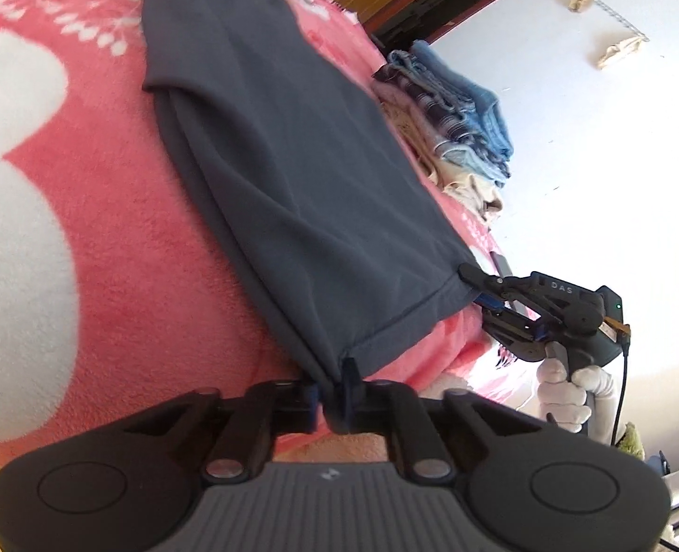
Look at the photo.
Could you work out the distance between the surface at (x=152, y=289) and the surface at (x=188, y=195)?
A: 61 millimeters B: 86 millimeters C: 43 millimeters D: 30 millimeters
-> C: 43 millimeters
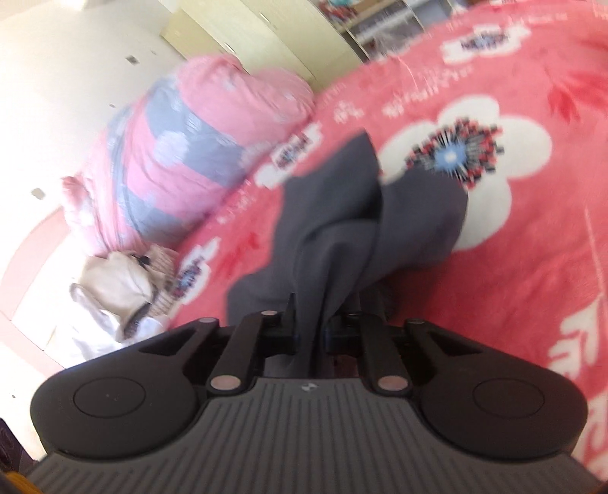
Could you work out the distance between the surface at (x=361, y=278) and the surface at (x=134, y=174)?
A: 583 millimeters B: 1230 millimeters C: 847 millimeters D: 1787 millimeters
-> C: 847 millimeters
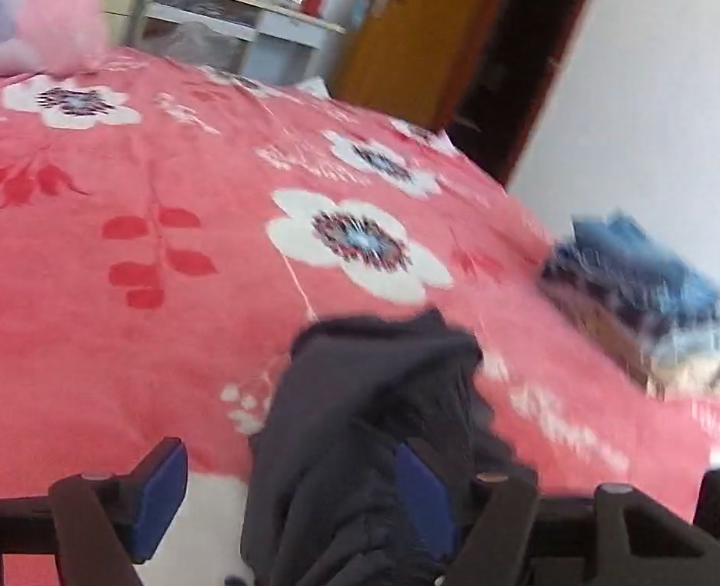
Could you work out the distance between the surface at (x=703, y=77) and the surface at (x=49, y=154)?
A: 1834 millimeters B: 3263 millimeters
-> A: 1834 millimeters
